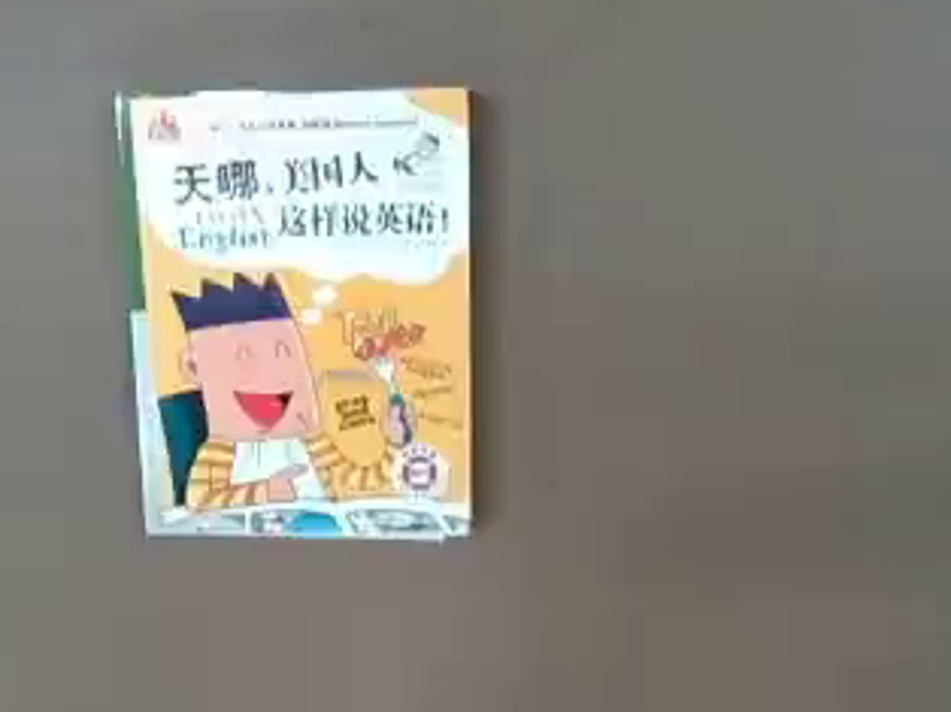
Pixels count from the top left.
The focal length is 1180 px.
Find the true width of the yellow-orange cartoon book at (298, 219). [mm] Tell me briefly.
Approximately 184 mm.

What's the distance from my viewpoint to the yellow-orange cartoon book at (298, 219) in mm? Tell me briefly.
I'd estimate 614 mm.

